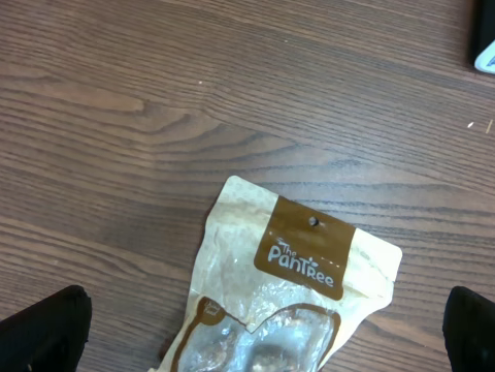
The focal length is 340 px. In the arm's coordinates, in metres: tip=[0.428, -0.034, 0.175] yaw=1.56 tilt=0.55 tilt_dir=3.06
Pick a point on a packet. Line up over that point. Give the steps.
Packet: at (295, 273)
Where the gripper would land: (252, 248)
Offset right in the image ≈ 0.035 m
Offset up in the image ≈ -0.019 m
Image right, in the arm's axes = (cos(yaw), sin(yaw)) = (cos(1.56), sin(1.56)) = (0.011, 1.000)
Image up, in the arm's axes = (-sin(yaw), cos(yaw)) = (-1.000, 0.011)
Move = offset right · image right + offset up · image up = 0.035 · (0.011, 1.000) + (-0.019) · (-1.000, 0.011) = (0.019, 0.035) m
Target = tip + move = (0.428, -0.034) + (0.019, 0.035) = (0.447, 0.001) m
Distance to move = √(0.019² + 0.035²) = 0.040 m
Already lined up (within 0.02 m)? 0.040 ≥ 0.02, so no
